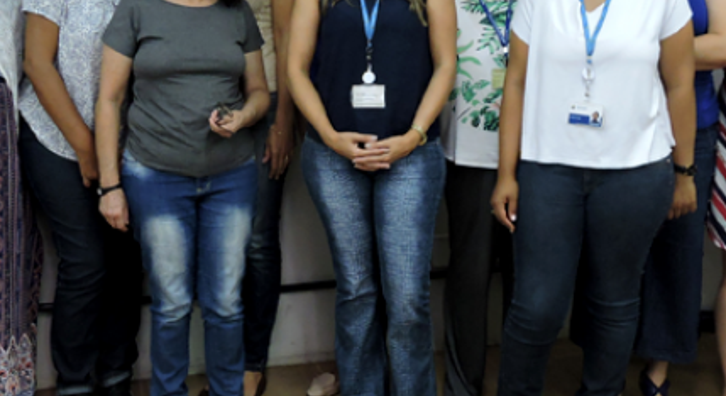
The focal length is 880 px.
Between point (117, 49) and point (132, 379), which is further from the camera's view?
point (132, 379)

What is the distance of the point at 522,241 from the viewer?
2.18m

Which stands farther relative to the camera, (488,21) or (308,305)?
(308,305)

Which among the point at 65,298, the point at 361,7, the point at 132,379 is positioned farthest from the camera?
the point at 132,379

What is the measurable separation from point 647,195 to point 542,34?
45 centimetres

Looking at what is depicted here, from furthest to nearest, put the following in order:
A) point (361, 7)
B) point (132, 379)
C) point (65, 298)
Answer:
point (132, 379) → point (65, 298) → point (361, 7)

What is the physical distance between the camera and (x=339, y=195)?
7.35 ft

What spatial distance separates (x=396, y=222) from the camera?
222cm

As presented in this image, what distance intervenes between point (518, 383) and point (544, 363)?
0.08 metres

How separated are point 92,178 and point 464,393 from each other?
1272 millimetres

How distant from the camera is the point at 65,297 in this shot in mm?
2578

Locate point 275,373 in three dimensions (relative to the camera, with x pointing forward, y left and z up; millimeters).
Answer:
(3143, 310, -619)

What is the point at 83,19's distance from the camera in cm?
238

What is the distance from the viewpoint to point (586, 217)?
6.93 feet

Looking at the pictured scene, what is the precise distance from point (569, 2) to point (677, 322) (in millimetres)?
1068

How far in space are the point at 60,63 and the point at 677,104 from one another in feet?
5.36

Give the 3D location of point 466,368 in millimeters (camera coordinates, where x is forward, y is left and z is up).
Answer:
(2719, -318, -522)

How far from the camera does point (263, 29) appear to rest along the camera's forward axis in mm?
2578

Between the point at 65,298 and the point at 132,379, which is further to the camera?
the point at 132,379

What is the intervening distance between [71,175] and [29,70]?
0.31 meters

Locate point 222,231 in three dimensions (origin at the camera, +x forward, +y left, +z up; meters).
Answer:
(2.39, 0.38, -0.09)

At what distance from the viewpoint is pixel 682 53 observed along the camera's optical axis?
2081 mm

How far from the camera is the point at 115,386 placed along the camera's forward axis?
8.97 ft
